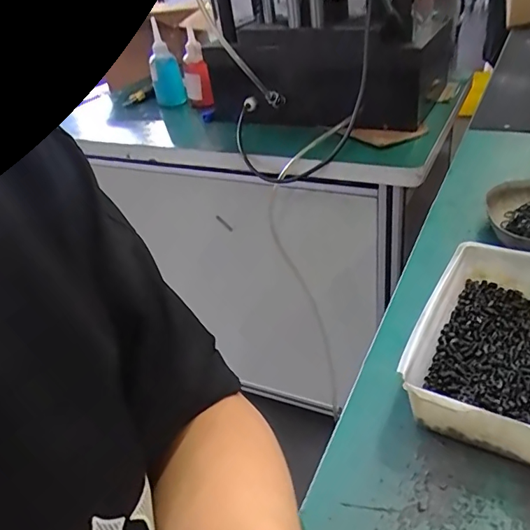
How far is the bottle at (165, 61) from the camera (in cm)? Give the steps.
Endpoints: (151, 16), (173, 108)
Physical size ≈ 20.1 cm
Size in pixels = √((173 − 151)² + (108 − 16)²) = 95 px
Focal length ≈ 490 px
Distance = focal length × physical size / size in pixels = 490 × 20.1 / 95 = 103.7 cm
